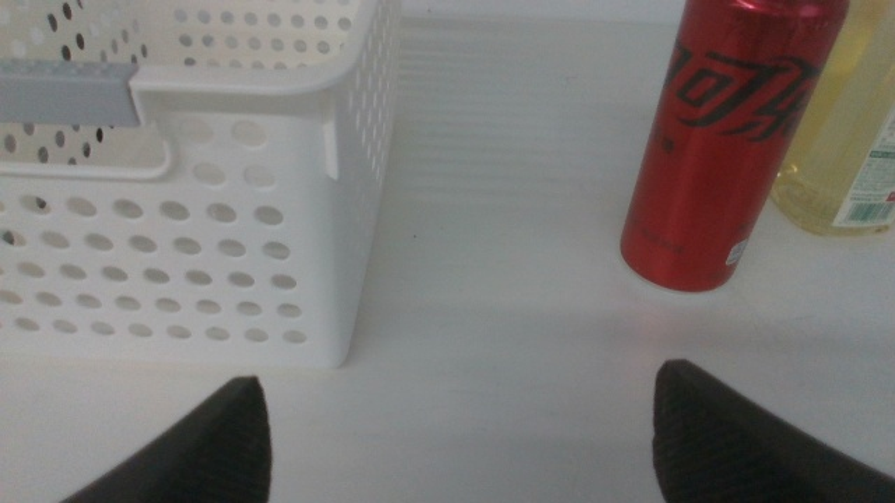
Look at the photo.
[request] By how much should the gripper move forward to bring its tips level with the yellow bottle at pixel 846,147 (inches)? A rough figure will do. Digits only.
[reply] 9
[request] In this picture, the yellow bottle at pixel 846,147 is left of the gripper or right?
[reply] right
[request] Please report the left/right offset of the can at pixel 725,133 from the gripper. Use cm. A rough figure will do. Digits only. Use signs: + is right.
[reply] 10
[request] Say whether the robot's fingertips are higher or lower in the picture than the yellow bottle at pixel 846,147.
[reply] Lower.
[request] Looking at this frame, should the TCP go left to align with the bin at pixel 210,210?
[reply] Yes.
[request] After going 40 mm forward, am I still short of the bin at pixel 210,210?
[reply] Yes.
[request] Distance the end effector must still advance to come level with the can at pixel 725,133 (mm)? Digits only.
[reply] 145
